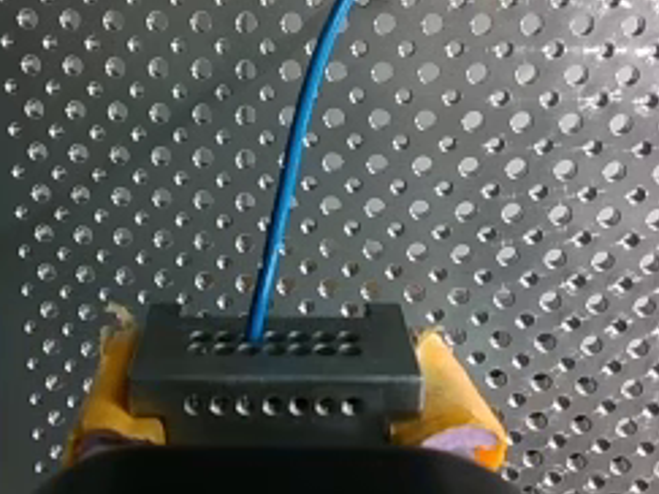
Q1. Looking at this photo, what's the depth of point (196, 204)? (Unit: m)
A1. I'd say 0.379 m.

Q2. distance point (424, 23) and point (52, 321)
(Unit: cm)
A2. Around 22.8 cm, point to point.

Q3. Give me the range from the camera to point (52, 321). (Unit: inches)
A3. About 15.8 in from the camera.

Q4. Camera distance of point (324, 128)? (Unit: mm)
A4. Looks like 365 mm.

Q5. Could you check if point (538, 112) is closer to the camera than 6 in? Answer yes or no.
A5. No.

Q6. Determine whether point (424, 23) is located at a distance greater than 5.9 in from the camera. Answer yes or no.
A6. Yes.

